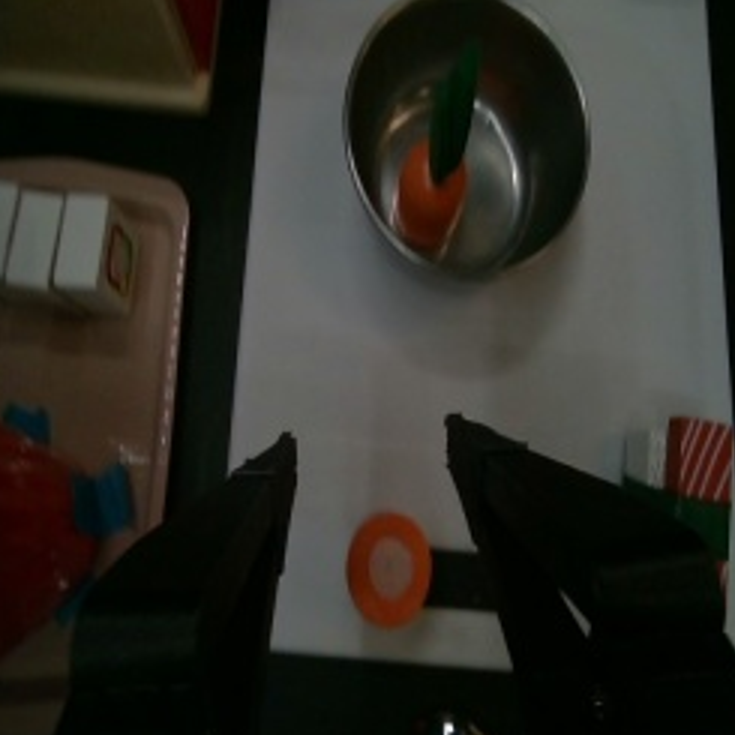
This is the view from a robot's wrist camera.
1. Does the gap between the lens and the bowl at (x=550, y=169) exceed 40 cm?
No
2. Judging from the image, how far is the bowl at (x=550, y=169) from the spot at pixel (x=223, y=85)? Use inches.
7.7 in
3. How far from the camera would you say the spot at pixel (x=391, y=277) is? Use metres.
0.269 m
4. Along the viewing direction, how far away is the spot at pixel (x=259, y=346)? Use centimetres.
26.3 cm
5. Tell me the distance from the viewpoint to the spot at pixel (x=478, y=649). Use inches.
9.6 in
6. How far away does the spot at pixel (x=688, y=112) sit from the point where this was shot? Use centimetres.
28.6 cm
